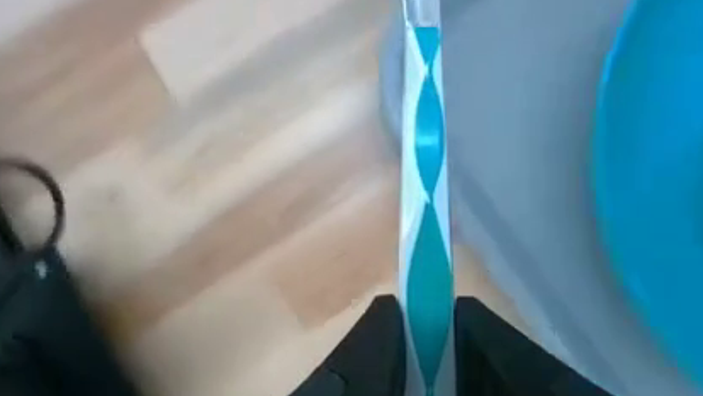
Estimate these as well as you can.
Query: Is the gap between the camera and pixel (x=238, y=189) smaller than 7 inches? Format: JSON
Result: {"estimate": false}
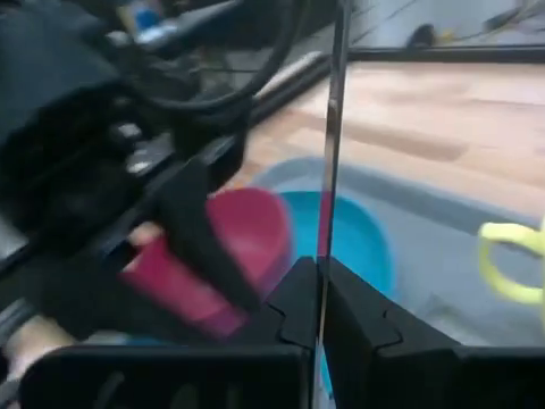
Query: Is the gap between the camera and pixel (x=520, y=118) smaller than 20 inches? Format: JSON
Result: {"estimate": true}
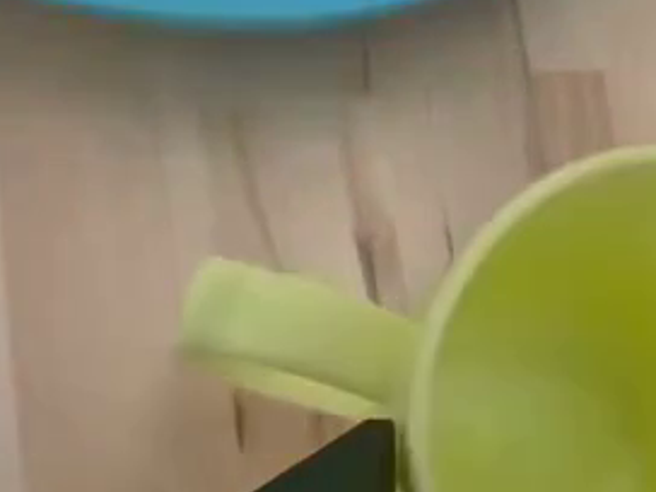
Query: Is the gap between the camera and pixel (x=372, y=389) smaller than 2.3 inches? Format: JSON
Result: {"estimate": false}
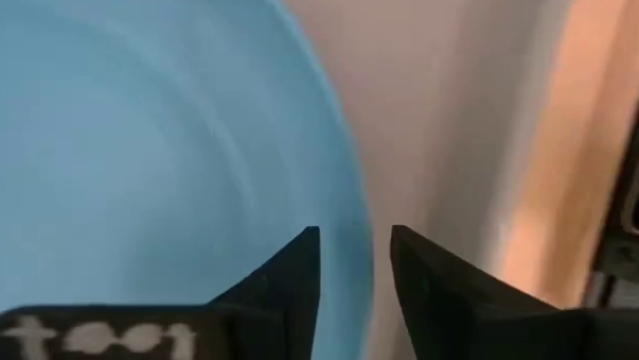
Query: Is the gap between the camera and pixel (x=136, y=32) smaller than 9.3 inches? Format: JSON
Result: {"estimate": true}
